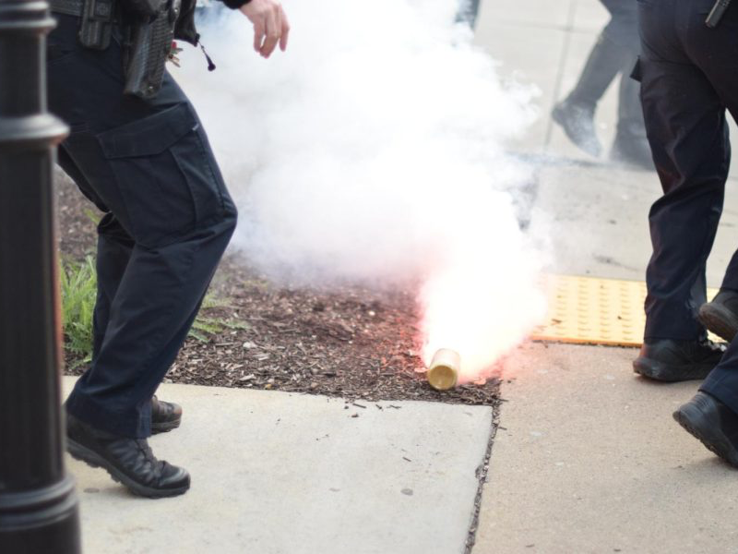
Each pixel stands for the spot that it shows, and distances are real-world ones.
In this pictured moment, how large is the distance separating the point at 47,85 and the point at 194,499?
1.05m

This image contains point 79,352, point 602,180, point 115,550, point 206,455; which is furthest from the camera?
point 602,180

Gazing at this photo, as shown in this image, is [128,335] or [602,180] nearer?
[128,335]

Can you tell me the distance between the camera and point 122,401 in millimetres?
2650

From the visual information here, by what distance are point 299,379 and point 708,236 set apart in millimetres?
1375

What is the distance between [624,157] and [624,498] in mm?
3741

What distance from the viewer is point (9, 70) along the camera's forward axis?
5.66 feet

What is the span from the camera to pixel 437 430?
10.3ft

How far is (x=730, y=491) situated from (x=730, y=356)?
0.35 meters

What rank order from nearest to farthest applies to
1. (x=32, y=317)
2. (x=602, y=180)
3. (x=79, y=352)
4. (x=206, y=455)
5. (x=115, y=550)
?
(x=32, y=317), (x=115, y=550), (x=206, y=455), (x=79, y=352), (x=602, y=180)

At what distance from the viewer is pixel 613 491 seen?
9.43 ft

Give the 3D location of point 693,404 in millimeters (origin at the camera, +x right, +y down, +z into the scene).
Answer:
(847, 334, 2927)

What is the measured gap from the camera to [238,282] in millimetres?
4295

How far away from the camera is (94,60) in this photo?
2453 mm

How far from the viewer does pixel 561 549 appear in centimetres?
259

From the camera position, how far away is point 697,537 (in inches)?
105

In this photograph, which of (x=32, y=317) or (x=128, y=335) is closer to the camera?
(x=32, y=317)

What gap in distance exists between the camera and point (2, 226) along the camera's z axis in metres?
1.75

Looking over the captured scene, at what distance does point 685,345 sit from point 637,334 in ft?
1.48

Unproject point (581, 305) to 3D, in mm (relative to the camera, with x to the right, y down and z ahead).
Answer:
(811, 107, 4275)

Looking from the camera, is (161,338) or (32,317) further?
(161,338)

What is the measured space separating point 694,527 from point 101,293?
5.33 ft

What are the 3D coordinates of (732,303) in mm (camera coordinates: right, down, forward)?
(1137, 82, 3498)
